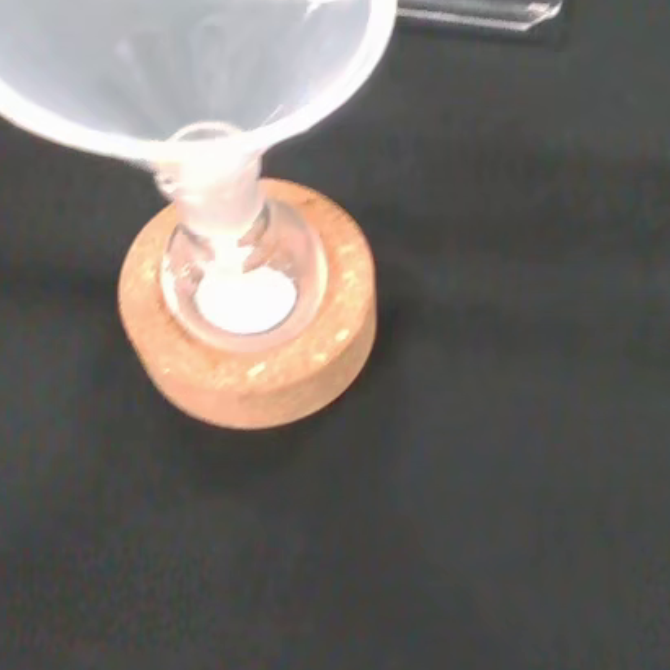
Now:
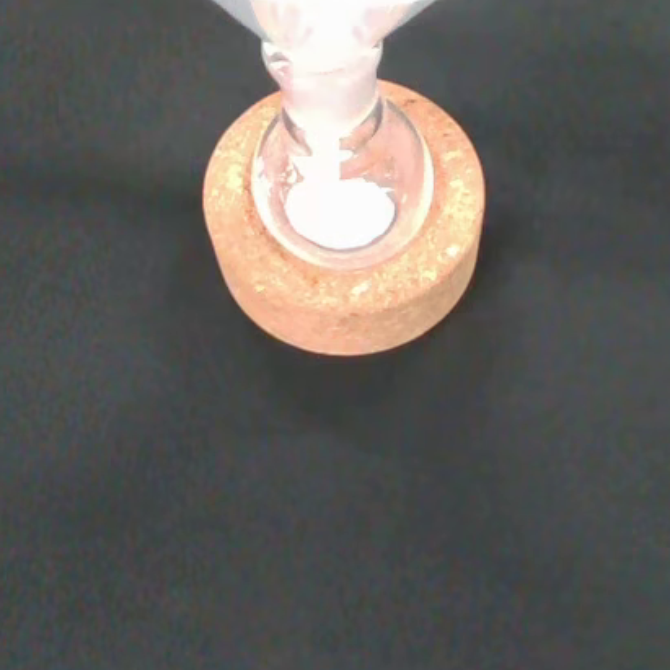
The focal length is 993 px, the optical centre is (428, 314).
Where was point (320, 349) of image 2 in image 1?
[226, 423]
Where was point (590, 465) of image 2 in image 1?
[467, 528]
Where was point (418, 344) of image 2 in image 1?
[316, 417]
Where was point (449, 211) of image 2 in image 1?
[340, 299]
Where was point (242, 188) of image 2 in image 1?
[153, 280]
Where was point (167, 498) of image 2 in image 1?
[80, 560]
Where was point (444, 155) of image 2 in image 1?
[338, 250]
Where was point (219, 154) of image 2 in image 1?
[135, 249]
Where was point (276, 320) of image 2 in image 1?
[184, 398]
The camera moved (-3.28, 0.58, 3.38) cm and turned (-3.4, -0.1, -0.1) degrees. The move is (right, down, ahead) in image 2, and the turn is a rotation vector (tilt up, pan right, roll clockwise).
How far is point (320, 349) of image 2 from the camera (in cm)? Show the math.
Match in image 1: (226, 423)
Lens distortion: small
Corrected for the turn = (226, 423) rotated by (3.4, 0.1, 0.1) degrees = (229, 363)
Parallax in x = 229 − 320 = -91 px
Pixels from centre = 229 − 428 = -199 px
Depth = (focal length × move right − pixels from centre × move ahead) / parallax = (993 × (-3.28) − (-199) × 3.38) / (-91) = (-3257.04 − (-672.62)) / (-91) = -2584.42 / (-91) = 28.4 cm
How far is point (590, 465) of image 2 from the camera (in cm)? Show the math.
Match in image 1: (467, 528)
Lens distortion: small
Corrected for the turn = (467, 528) rotated by (3.4, 0.1, 0.1) degrees = (468, 467)
Parallax in x = 468 − 590 = -122 px
Pixels from centre = 468 − 428 = 40 px
Depth = (focal length × move right − pixels from centre × move ahead) / parallax = (993 × (-3.28) − 40 × 3.38) / (-122) = (-3257.04 − 135.2) / (-122) = -3392.24 / (-122) = 27.8 cm
